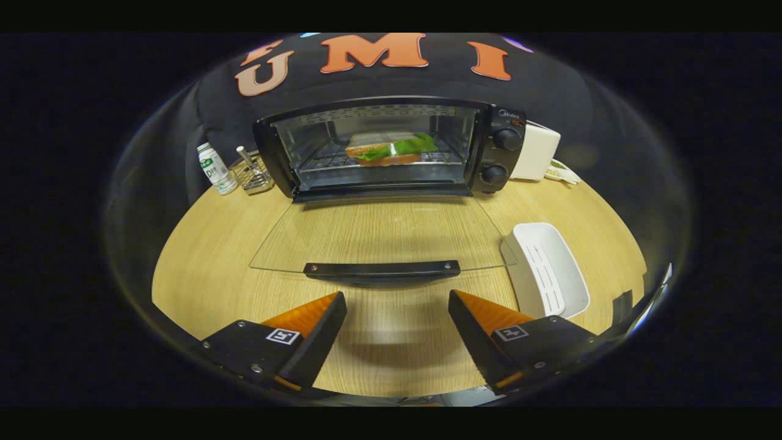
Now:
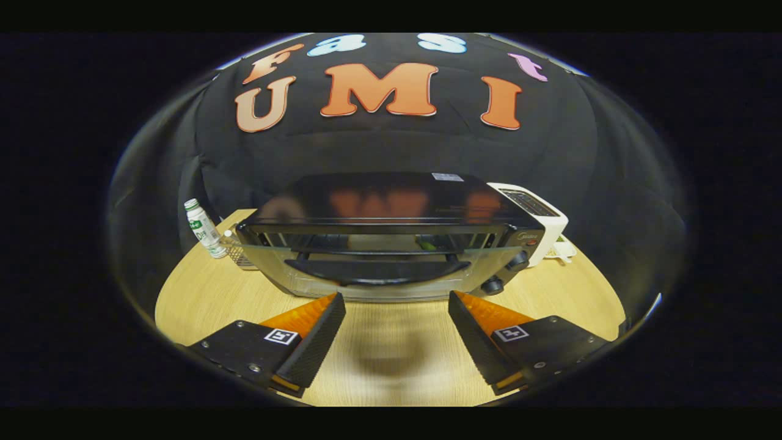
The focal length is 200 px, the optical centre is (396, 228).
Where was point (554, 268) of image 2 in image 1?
[560, 189]
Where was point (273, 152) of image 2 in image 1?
[275, 109]
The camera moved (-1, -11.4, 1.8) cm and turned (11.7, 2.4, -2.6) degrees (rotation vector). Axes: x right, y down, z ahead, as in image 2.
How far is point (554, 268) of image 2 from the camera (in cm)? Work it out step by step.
In image 1: (560, 189)
Lens distortion: too large to triangulate
Estimated depth ≈ 37.3 cm
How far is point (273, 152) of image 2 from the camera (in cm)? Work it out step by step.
In image 1: (275, 109)
Lens distortion: too large to triangulate
Estimated depth ≈ 63.4 cm
